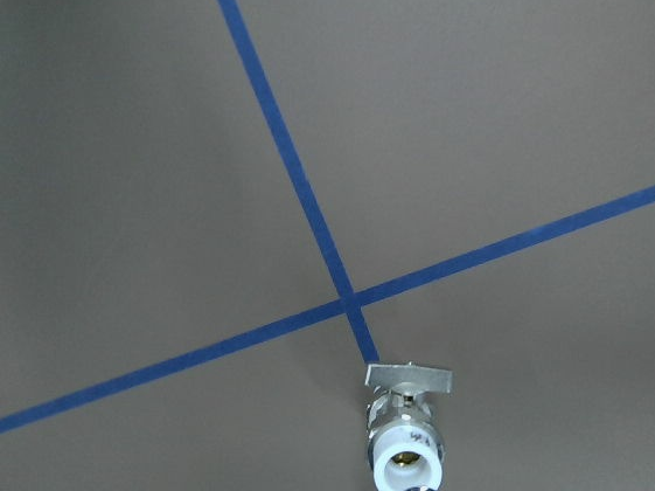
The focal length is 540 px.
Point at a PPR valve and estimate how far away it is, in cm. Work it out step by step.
Position in the image: (405, 442)
Endpoints: (368, 432), (439, 432)
Apparent size = 439 - 368 = 71 px
Physical size ~ 3.7 cm
Distance = focal length * physical size / apparent size = 540 * 3.7 / 71 = 28.1 cm
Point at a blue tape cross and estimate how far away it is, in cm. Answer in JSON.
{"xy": [231, 14], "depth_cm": 31.9}
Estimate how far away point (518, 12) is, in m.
0.32
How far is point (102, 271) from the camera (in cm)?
34.4
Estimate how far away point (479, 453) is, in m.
0.36
